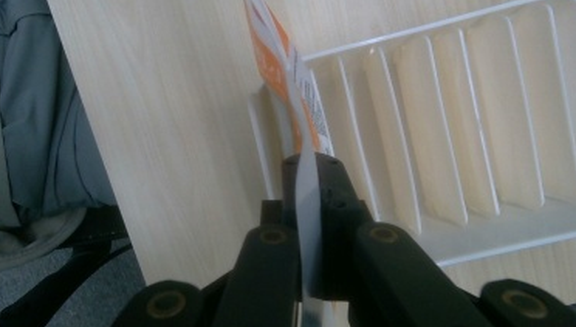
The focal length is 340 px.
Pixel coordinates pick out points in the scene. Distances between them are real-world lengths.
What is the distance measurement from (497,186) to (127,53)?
318 mm

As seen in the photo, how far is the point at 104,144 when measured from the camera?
0.287m

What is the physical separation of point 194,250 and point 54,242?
25.5 cm

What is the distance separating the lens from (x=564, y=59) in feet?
0.769

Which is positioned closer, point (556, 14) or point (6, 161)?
point (556, 14)

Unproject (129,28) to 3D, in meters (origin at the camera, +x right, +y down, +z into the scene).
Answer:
(-0.134, -0.114, 0.276)

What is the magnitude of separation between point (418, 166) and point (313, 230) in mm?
218

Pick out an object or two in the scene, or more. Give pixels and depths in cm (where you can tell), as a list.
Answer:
- slatted basket (446, 135): 23.8 cm
- thin packet (279, 72)

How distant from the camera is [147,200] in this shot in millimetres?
292

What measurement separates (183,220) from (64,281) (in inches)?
11.69

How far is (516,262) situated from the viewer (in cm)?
29.9

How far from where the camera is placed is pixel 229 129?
28.6 cm

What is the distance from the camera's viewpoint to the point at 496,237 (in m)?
0.220

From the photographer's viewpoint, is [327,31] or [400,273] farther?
[327,31]

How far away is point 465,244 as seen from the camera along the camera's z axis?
224mm

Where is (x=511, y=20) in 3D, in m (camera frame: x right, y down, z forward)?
(0.145, -0.092, 0.219)

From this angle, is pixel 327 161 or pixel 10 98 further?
pixel 10 98

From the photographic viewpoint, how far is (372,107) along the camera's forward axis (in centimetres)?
27.9
